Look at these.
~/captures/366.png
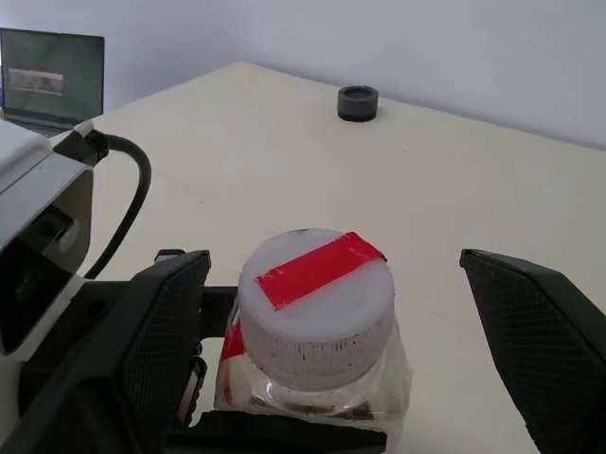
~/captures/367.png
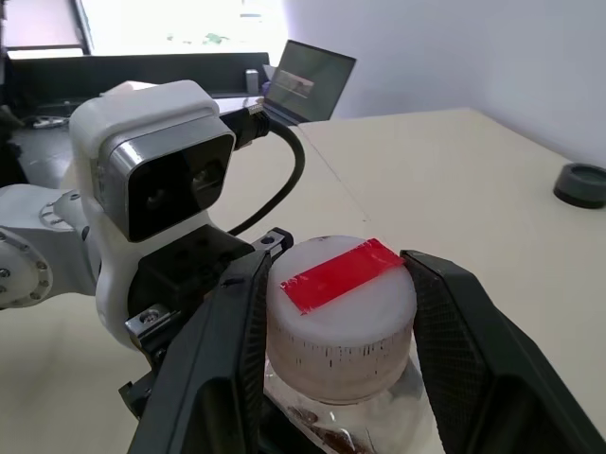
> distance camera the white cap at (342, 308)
86 millimeters
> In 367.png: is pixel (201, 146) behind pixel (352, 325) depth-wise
yes
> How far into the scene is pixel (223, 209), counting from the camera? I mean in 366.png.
420 millimeters
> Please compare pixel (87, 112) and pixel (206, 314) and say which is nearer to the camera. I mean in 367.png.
pixel (206, 314)
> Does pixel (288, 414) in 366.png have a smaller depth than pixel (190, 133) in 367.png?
yes
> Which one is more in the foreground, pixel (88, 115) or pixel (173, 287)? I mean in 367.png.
pixel (88, 115)
